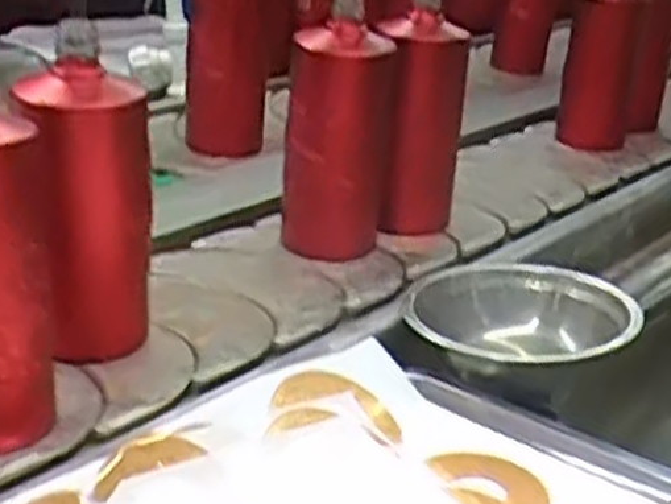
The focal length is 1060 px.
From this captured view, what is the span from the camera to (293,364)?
706 mm

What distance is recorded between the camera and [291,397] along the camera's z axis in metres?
0.672

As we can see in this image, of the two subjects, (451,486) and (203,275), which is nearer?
(451,486)

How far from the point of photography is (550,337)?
2.638 ft

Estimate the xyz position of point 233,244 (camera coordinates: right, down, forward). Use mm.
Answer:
(-88, -6, 923)

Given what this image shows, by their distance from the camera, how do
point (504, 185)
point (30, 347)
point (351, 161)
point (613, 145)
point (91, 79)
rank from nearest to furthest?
point (30, 347) → point (91, 79) → point (351, 161) → point (504, 185) → point (613, 145)

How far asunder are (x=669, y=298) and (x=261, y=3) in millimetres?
508

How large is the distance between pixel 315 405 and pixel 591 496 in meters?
0.179

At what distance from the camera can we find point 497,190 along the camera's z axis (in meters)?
1.105

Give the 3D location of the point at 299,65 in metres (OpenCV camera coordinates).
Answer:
(-0.029, -0.153, 0.874)

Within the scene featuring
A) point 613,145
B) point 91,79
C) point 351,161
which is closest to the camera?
point 91,79

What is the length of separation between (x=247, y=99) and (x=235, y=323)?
0.422 meters

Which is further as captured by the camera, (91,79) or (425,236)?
(425,236)

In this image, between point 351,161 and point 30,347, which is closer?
point 30,347

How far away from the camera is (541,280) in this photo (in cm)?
81.0

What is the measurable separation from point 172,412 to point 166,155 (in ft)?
1.975

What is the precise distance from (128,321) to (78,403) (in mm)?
70

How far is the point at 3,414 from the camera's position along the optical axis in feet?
1.954

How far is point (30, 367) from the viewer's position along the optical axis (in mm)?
598

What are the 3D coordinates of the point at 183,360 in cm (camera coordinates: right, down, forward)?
(-10.1, 7.3, 71.1)

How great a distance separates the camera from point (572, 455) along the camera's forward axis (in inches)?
24.67

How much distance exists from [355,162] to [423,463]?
319mm

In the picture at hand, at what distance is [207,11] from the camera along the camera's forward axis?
1.147m
